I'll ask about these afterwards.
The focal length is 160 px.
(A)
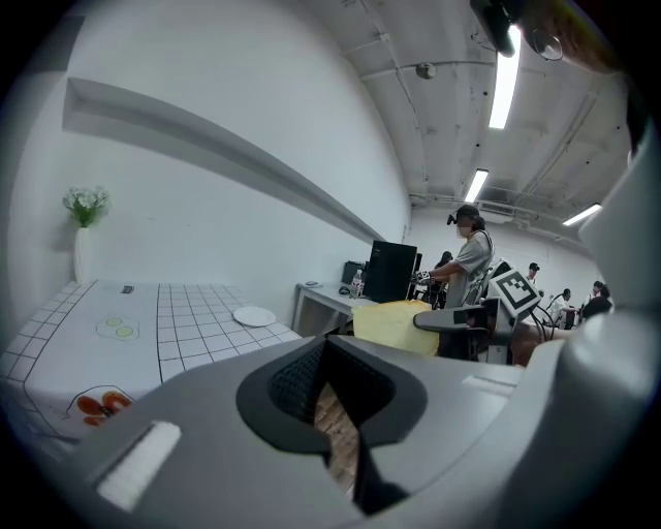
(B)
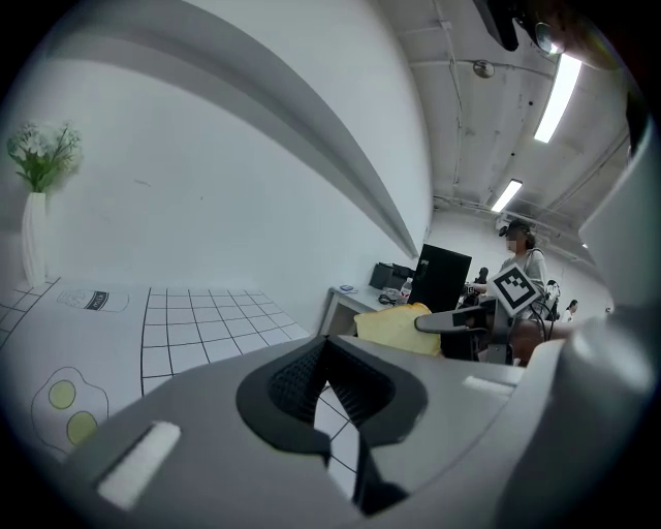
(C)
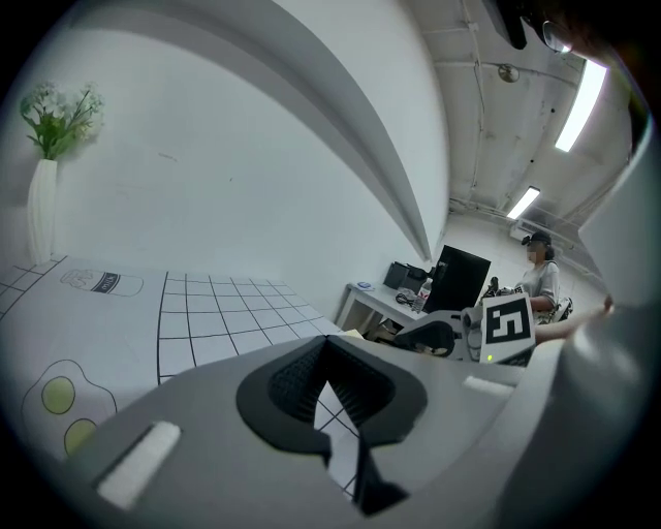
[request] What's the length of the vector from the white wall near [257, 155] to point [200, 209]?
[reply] 21.6 cm
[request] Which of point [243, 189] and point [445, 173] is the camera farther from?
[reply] point [445, 173]
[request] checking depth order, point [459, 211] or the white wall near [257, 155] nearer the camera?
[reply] the white wall near [257, 155]
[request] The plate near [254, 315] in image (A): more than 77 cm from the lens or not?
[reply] nope
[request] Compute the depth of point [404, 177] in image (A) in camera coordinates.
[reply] 297.4 cm
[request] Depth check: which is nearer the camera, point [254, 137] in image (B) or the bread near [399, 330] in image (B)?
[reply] the bread near [399, 330] in image (B)
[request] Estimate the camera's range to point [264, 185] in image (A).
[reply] 82.9 cm
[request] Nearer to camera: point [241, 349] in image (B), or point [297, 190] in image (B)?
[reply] point [241, 349] in image (B)
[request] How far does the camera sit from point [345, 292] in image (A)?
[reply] 123.5 cm
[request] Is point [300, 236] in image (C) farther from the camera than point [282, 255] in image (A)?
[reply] nope
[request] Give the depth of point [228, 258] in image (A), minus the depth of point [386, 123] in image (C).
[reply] 28.6 cm
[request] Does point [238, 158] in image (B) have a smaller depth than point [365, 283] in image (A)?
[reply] yep
